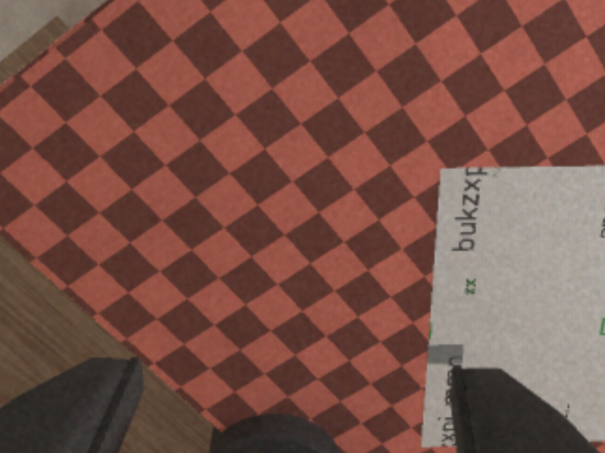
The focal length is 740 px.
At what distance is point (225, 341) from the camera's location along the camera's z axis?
461 mm

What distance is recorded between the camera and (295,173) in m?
0.404

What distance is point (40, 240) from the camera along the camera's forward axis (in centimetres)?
42.7

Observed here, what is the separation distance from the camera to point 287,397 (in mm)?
484

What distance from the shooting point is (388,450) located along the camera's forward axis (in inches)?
19.95

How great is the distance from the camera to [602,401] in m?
0.485

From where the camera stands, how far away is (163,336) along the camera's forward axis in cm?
45.9

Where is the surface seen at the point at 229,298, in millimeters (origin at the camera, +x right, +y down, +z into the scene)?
(-43, 43, 445)

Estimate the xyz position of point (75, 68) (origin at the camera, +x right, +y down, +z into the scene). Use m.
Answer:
(-0.112, -0.079, 0.377)

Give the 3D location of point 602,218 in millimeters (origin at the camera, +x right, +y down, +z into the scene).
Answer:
(173, -5, 416)

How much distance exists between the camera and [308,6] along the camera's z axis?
36.0 centimetres

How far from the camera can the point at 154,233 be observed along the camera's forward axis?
1.390 ft
